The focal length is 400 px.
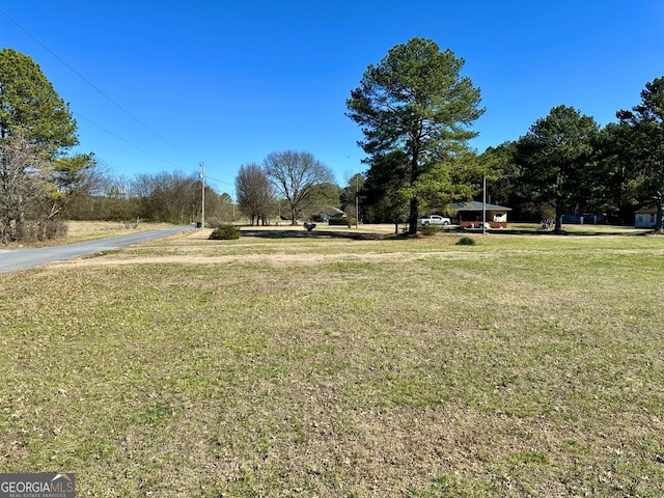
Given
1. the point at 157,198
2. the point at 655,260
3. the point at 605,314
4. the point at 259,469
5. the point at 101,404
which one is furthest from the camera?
the point at 157,198

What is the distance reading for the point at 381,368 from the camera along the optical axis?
4.31 metres

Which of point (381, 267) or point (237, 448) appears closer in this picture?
point (237, 448)

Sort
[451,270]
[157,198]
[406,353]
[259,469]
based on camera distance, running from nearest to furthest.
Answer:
[259,469], [406,353], [451,270], [157,198]

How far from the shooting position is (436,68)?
26.2 m

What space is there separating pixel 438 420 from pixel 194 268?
10.4 m

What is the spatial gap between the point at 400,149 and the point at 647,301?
22473mm

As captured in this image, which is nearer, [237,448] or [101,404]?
[237,448]

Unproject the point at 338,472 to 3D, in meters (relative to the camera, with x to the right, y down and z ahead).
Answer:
(0.04, 1.41, 2.56)

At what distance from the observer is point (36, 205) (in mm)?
22578

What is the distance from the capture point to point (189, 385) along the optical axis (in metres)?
3.88

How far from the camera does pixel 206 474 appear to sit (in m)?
2.52

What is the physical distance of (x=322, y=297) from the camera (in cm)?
804

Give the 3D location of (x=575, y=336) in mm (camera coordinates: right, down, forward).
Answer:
(3257, 1174, 5414)

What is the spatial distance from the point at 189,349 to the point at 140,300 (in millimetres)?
3380

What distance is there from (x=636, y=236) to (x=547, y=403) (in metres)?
38.4

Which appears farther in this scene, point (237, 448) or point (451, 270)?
point (451, 270)

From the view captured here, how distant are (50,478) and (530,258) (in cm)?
1588

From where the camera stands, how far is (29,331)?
5629 mm

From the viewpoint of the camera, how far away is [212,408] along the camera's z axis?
11.2 ft

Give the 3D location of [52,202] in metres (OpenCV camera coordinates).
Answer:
(-16.83, -2.78, 24.34)

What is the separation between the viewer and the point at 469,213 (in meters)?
57.0

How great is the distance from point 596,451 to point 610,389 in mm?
1259
